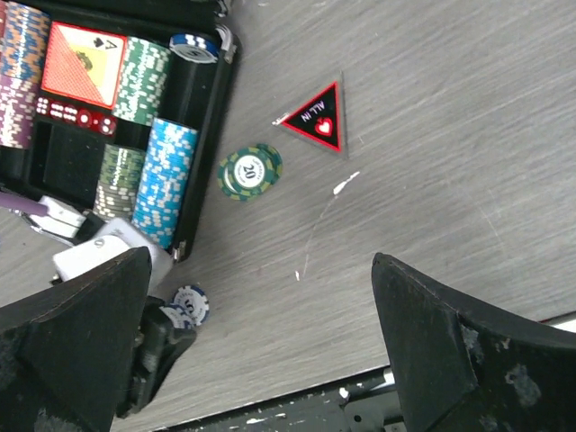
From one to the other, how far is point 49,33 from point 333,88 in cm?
28.5

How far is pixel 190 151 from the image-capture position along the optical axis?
324mm

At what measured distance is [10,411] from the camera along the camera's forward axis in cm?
6.8

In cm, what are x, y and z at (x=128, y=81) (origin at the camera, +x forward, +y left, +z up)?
(31.7, 13.4, 11.3)

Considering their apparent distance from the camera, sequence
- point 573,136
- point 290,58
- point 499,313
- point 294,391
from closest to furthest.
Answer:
point 499,313, point 573,136, point 290,58, point 294,391

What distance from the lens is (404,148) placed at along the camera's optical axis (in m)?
0.307

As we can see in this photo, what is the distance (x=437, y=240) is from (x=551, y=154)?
0.096 m

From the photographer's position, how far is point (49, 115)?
14.61 inches

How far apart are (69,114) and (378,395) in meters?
0.379

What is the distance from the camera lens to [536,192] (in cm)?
28.5

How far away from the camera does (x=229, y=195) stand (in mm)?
330

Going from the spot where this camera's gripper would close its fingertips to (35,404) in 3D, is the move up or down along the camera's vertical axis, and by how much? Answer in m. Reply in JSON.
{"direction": "down", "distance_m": 0.021}

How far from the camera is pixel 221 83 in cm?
31.4

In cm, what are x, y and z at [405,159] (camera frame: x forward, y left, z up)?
(30.8, -9.1, 4.4)

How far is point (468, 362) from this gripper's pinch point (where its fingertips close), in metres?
0.084

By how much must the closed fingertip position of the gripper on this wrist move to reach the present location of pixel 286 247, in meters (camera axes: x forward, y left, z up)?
(0.193, -0.010, -0.011)

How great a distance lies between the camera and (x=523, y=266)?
11.50 inches

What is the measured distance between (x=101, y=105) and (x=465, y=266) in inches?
13.48

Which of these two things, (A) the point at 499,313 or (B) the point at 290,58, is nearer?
(A) the point at 499,313

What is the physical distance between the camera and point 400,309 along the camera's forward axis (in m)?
0.120

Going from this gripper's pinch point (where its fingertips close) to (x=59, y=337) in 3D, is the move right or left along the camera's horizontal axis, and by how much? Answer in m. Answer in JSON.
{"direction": "left", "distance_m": 0.040}

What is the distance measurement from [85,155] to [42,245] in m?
0.126

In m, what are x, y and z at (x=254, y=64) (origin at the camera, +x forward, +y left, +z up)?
(0.334, 0.030, 0.131)

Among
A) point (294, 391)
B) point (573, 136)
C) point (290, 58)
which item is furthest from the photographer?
point (294, 391)

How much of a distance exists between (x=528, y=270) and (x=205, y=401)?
1.010ft

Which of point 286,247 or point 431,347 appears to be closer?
point 431,347

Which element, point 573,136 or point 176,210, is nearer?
point 573,136
